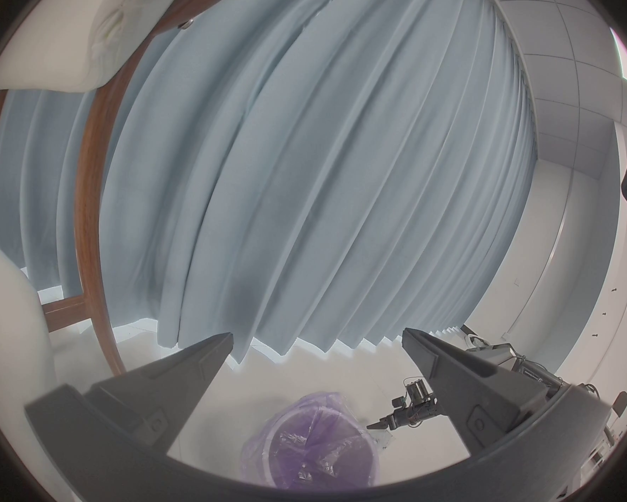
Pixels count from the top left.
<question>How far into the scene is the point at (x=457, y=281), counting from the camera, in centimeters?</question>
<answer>118.2 cm</answer>
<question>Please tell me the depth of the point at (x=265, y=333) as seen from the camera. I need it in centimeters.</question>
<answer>65.6 cm</answer>
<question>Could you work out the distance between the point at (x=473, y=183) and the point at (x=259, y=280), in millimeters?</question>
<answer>1074 mm</answer>
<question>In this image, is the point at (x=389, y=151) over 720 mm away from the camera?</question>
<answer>no</answer>
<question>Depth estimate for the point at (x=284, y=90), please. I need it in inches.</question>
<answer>12.0 in</answer>
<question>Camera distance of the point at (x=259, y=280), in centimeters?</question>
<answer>46.6 cm</answer>
